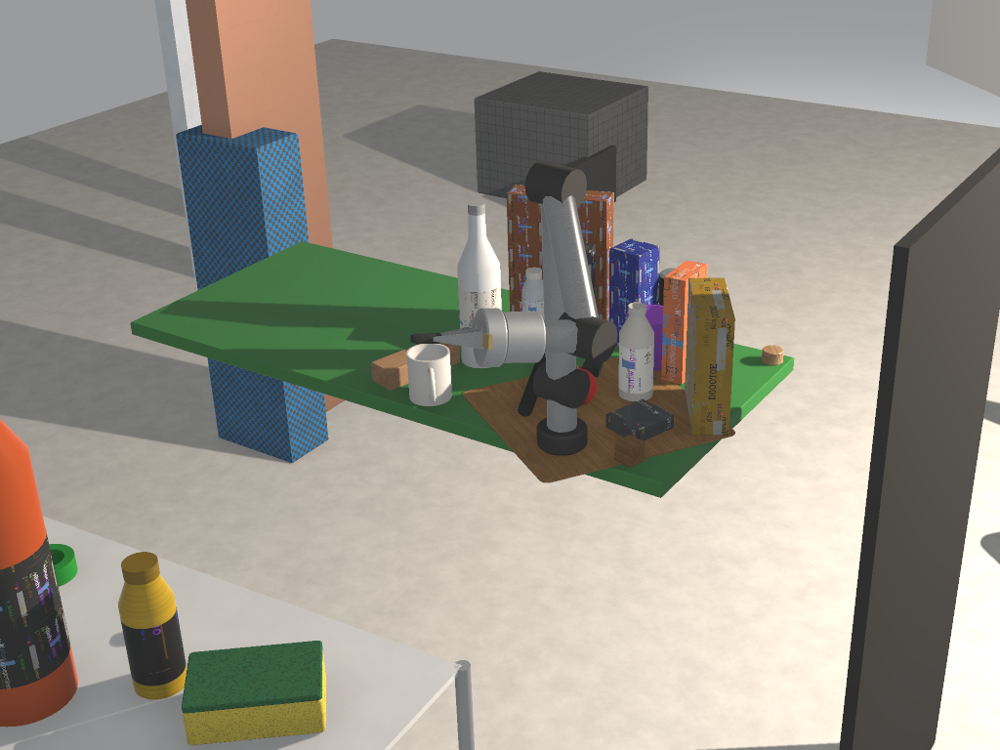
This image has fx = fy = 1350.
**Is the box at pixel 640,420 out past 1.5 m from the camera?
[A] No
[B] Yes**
B

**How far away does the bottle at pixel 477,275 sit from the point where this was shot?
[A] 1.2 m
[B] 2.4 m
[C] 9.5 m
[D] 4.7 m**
B

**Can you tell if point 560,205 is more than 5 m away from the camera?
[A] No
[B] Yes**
A

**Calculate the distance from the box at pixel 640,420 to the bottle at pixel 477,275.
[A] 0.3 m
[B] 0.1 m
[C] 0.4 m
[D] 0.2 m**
C

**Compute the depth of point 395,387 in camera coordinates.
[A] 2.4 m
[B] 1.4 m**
A

